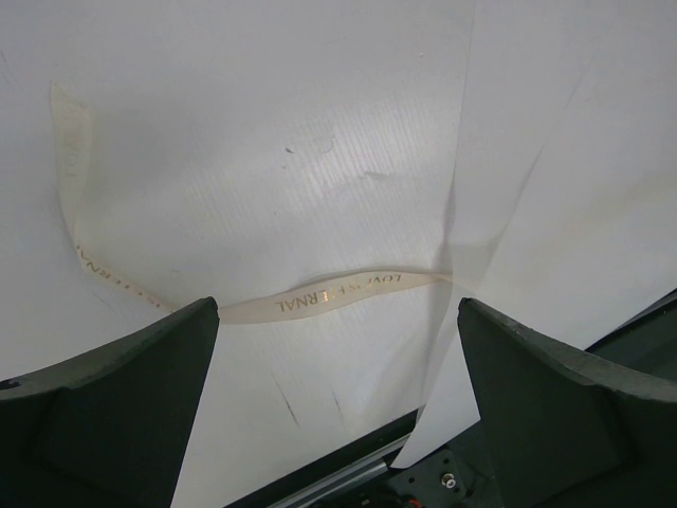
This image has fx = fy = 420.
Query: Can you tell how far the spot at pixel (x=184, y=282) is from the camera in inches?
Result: About 12.8 in from the camera.
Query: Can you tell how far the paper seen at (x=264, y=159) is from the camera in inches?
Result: About 12.7 in from the camera.
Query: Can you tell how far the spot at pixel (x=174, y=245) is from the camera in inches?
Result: About 12.5 in from the camera.
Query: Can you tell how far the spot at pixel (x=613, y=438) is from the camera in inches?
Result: About 2.5 in from the camera.
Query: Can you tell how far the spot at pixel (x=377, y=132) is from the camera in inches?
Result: About 13.4 in from the camera.
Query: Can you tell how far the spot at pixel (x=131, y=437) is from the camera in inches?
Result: About 3.5 in from the camera.
